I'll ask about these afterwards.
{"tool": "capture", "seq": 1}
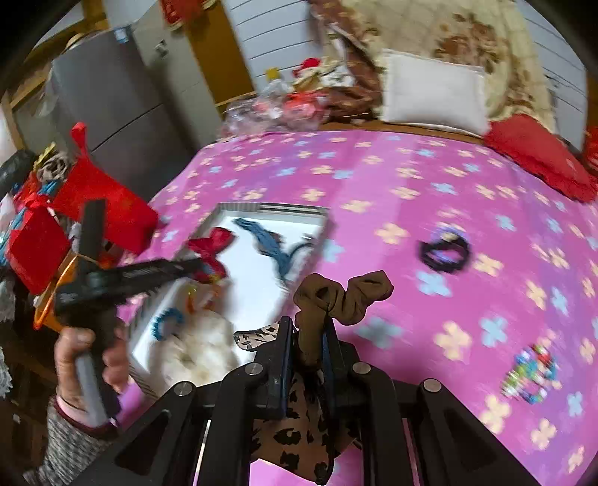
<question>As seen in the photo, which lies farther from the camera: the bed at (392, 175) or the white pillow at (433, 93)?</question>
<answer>the white pillow</answer>
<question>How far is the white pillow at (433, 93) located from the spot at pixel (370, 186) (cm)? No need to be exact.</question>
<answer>58 cm</answer>
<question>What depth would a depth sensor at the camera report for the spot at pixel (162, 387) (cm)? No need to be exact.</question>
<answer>21 cm</answer>
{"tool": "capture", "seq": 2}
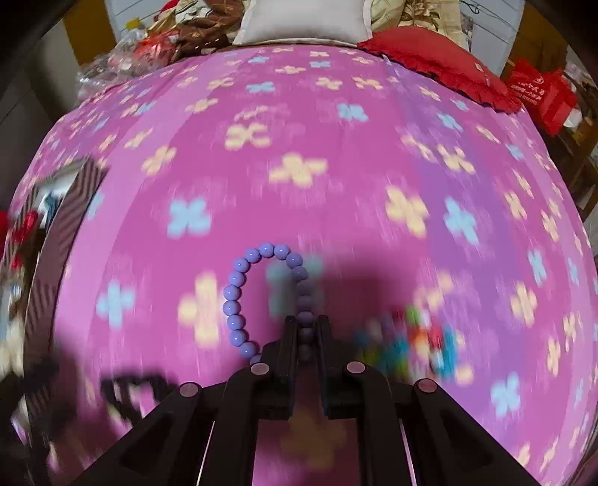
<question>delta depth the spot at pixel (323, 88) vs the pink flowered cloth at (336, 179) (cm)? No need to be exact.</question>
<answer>6 cm</answer>
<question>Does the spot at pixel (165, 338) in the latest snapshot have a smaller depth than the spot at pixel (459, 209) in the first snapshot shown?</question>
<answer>yes</answer>
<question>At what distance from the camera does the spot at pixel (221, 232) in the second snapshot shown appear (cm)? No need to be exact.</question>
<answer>15 cm</answer>
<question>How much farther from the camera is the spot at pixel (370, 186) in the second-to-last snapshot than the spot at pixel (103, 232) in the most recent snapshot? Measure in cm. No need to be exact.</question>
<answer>23 cm</answer>
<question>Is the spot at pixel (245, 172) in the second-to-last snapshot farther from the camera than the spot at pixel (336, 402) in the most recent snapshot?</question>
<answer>yes</answer>
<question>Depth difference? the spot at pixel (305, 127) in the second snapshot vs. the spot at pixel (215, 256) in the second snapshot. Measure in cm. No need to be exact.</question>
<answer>5 cm</answer>
